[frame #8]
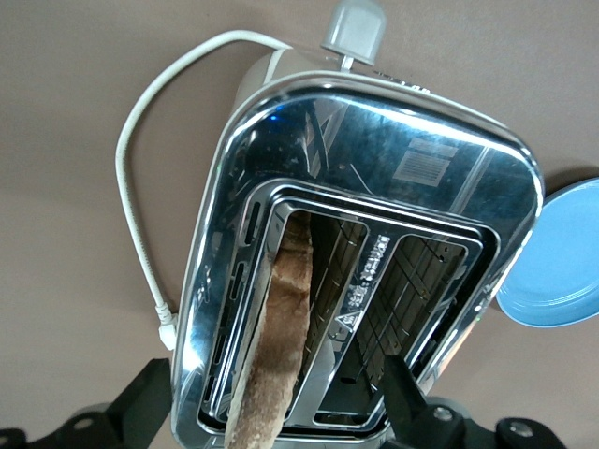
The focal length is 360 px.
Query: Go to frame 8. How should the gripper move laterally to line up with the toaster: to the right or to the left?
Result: Right.
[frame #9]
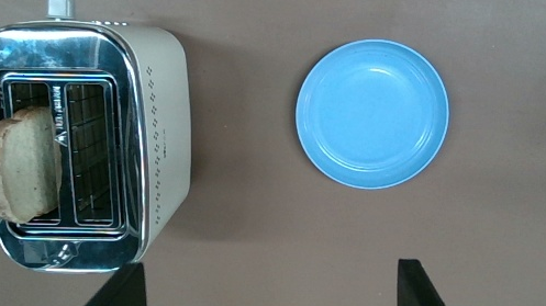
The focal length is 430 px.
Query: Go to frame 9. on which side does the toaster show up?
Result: Left.
